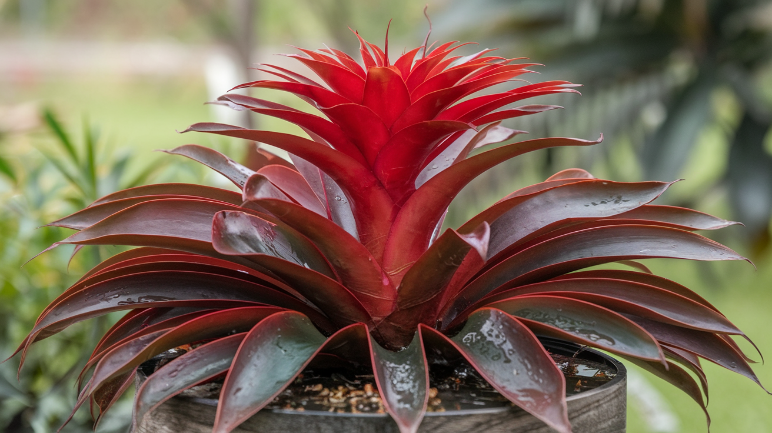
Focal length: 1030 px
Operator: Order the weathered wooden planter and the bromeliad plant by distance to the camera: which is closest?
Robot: the weathered wooden planter
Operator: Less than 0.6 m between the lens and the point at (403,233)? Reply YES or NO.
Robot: NO
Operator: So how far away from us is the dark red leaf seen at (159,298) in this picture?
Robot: 0.849 m
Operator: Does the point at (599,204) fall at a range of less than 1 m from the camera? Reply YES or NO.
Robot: YES
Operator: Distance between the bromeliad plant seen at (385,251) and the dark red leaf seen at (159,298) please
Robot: 0.190 m
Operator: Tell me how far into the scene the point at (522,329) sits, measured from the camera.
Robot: 0.777 m
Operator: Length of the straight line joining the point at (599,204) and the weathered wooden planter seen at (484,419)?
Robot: 0.223 m
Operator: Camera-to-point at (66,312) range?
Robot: 0.839 m
